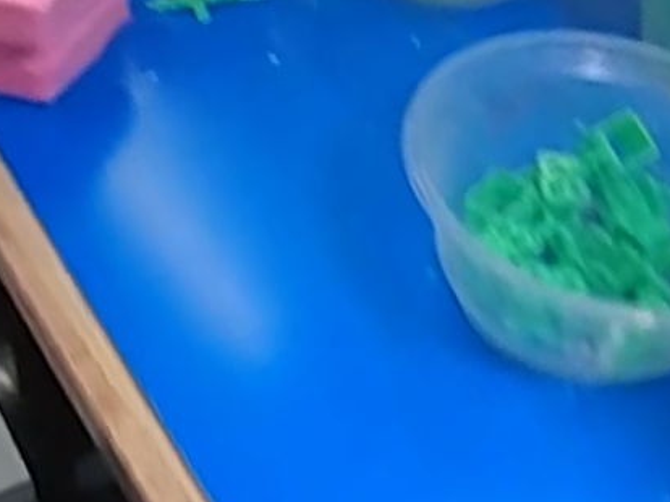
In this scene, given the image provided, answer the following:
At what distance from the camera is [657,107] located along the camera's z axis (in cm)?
39.9

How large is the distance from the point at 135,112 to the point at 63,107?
0.03 meters

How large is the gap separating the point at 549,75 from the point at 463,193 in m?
0.06

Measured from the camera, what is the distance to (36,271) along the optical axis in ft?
1.19

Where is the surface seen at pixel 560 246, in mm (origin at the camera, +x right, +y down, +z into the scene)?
(77, -1, 367)

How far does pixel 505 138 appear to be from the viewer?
1.283ft

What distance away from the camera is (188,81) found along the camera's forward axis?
458mm

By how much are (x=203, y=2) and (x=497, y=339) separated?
214 mm

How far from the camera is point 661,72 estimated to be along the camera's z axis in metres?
0.39

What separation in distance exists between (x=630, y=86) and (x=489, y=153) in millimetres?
60

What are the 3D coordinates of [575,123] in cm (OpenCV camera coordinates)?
(8.9, -4.7, 39.8)

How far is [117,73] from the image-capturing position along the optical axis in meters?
0.45

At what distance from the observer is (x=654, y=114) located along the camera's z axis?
15.77 inches

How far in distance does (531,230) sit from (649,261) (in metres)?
0.04

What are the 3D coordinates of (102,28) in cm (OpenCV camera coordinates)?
(-9.3, -9.0, 44.8)

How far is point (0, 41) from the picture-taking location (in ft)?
1.30

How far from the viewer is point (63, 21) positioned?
40.9 centimetres

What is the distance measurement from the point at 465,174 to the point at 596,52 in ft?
0.22
